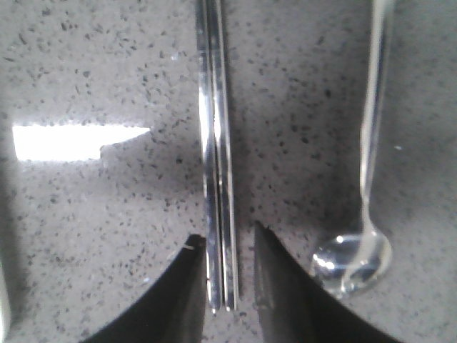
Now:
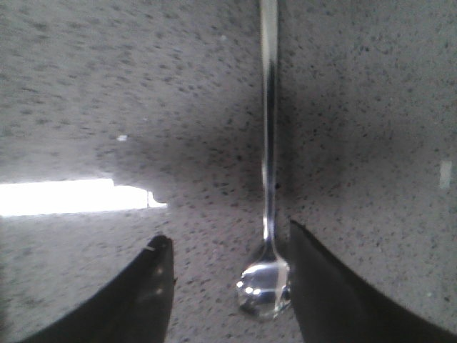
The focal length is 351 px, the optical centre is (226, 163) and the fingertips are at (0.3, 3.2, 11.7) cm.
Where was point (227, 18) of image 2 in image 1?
out of view
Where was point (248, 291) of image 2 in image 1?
[321, 263]
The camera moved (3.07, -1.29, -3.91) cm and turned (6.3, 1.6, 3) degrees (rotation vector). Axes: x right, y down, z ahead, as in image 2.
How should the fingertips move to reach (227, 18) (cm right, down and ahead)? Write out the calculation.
In image 1: out of view, so can't triangulate
Depth by eye ≈ 18.0 cm
Right of the camera = (x − centre x) × depth ÷ focal length = (227 − 226) × 18.0 ÷ 351 = 0.1 cm
Down from the camera = (y − centre y) × depth ÷ focal length = (18 − 163) × 18.0 ÷ 351 = -7.4 cm
From the fingertips = (right, down, depth) − fingertips = (0.1, -7.4, 18.0) − (0.3, 3.2, 11.7) = (-0.2, -10.6, 6.3) cm
Between the fingers? no
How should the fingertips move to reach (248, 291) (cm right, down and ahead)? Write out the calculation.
In image 1: (321, 263)
Lens distortion: small
Without the rotation = (321, 263) rotated by (-6.3, -1.6, -3) degrees = (320, 300)
Shift in x = 320 − 248 = 72 px
Pixels from centre = 320 − 226 = 94 px
Depth = (focal length × move right − pixels from centre × move ahead) ÷ shift = (351 × 3.07 − 94 × (-3.91)) ÷ 72 = (1077.57 − (-367.54)) ÷ 72 = 1445.11 ÷ 72 = 20.1 cm
Right of the camera = (x − centre x) × depth ÷ focal length = (248 − 226) × 20.1 ÷ 351 = 1.3 cm
Down from the camera = (y − centre y) × depth ÷ focal length = (291 − 163) × 20.1 ÷ 351 = 7.3 cm
From the fingertips = (right, down, depth) − fingertips = (1.3, 7.3, 20.1) − (0.3, 3.2, 11.7) = (1.0, 4.1, 8.4) cm
Between the fingers? no
